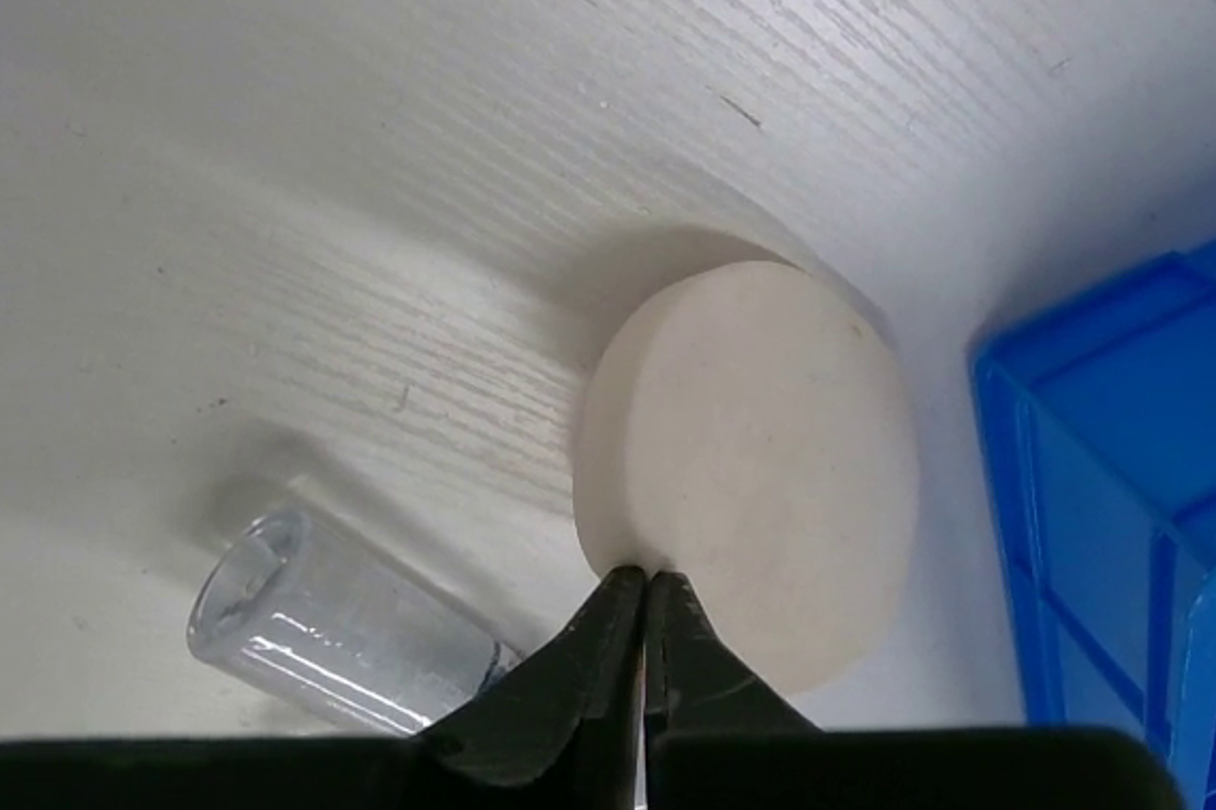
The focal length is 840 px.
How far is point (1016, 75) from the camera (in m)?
0.164
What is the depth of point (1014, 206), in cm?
18.3
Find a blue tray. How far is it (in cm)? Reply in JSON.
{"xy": [1165, 415], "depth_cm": 17.0}
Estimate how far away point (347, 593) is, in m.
0.170
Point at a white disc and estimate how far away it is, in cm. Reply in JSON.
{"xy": [746, 441], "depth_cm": 16.4}
